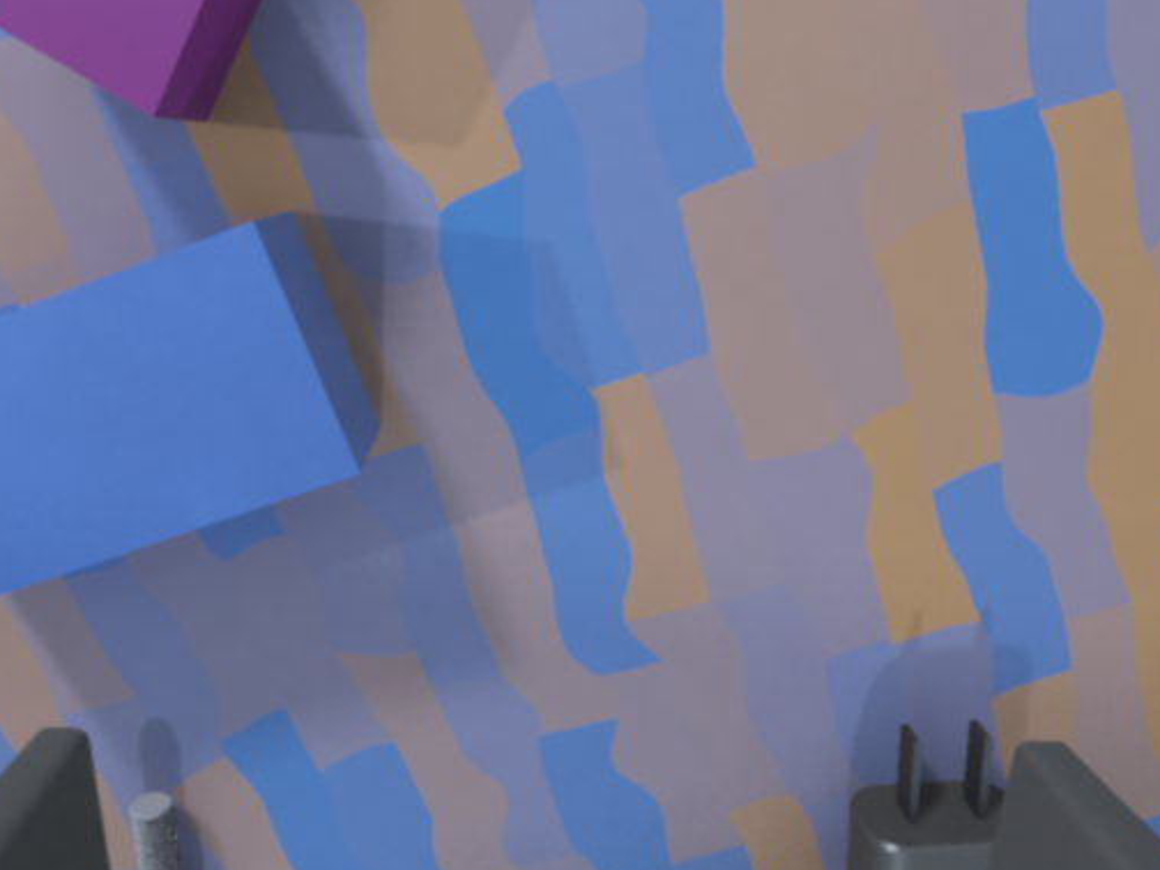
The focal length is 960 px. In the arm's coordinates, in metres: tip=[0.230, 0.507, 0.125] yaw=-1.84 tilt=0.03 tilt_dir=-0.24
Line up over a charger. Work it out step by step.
Charger: at (926, 864)
Spot straight below the gripper: (532, 507)
Error right in the image ≈ 0.072 m
Error up in the image ≈ -0.061 m
Image right, in the arm's axes = (cos(yaw), sin(yaw)) = (cos(-1.84), sin(-1.84)) = (-0.266, -0.964)
Image up, in the arm's axes = (-sin(yaw), cos(yaw)) = (0.964, -0.266)
Move = error right * image right + error up * image up = 0.072 * (-0.266, -0.964) + (-0.061) * (0.964, -0.266) = (-0.078, -0.053) m
Goal = tip + move = (0.230, 0.507) + (-0.078, -0.053) = (0.152, 0.454) m
Distance to move = sqrt((-0.078)^2 + (-0.053)^2) = 0.094 m
Lined up before the move (within 0.02 m)? 0.094 >= 0.02, so no
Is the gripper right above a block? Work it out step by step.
Block: at (90, 422)
Spot straight below the gripper: (532, 507)
Error right in the image ≈ -0.066 m
Error up in the image ≈ 0.021 m
Image right, in the arm's axes = (cos(yaw), sin(yaw)) = (cos(-1.84), sin(-1.84)) = (-0.266, -0.964)
Image up, in the arm's axes = (-sin(yaw), cos(yaw)) = (0.964, -0.266)
Move = error right * image right + error up * image up = -0.066 * (-0.266, -0.964) + 0.021 * (0.964, -0.266) = (0.038, 0.058) m
Goal = tip + move = (0.230, 0.507) + (0.038, 0.058) = (0.268, 0.565) m
Distance to move = sqrt(0.038^2 + 0.058^2) = 0.069 m
Lined up (within 0.02 m)? 0.069 >= 0.02, so no
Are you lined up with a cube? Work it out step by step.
Cube: at (132, 8)
Spot straight below the gripper: (532, 507)
Error right in the image ≈ -0.054 m
Error up in the image ≈ 0.078 m
Image right, in the arm's axes = (cos(yaw), sin(yaw)) = (cos(-1.84), sin(-1.84)) = (-0.266, -0.964)
Image up, in the arm's axes = (-sin(yaw), cos(yaw)) = (0.964, -0.266)
Move = error right * image right + error up * image up = -0.054 * (-0.266, -0.964) + 0.078 * (0.964, -0.266) = (0.090, 0.031) m
Goal = tip + move = (0.230, 0.507) + (0.090, 0.031) = (0.320, 0.538) m
Distance to move = sqrt(0.090^2 + 0.031^2) = 0.095 m
Lined up (within 0.02 m)? 0.095 >= 0.02, so no
